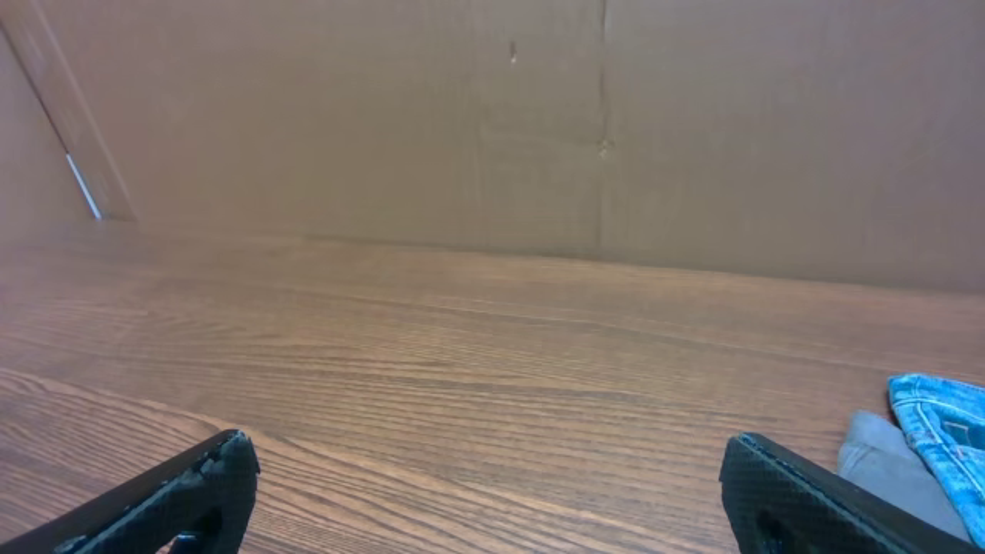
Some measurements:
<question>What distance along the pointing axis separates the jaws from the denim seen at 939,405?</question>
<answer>7.7 inches.</answer>
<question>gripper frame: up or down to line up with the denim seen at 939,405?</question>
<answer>Down.</answer>
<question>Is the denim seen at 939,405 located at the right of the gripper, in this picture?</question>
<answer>Yes.</answer>
